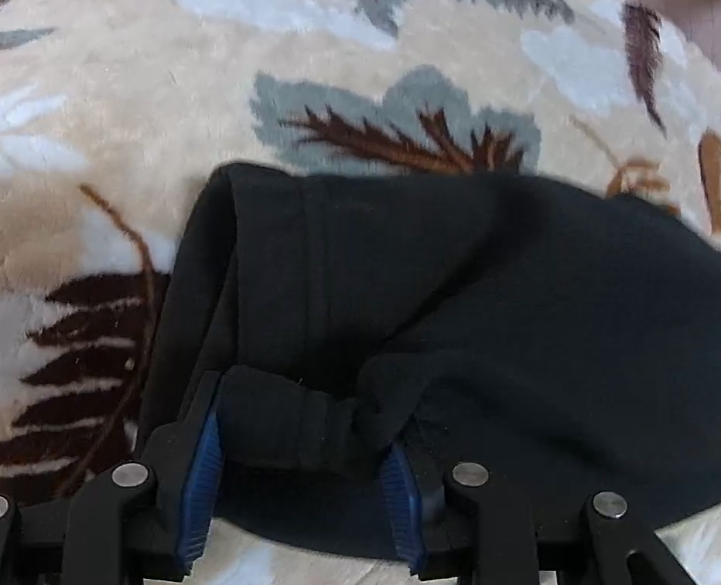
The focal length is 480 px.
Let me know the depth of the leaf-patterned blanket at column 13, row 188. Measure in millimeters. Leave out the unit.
131
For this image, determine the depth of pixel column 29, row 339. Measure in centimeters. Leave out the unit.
11.9
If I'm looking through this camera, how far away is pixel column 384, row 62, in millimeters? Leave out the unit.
219
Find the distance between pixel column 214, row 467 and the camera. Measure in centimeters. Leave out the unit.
9.0
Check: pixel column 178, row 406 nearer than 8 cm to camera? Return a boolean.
false
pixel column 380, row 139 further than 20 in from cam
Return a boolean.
false
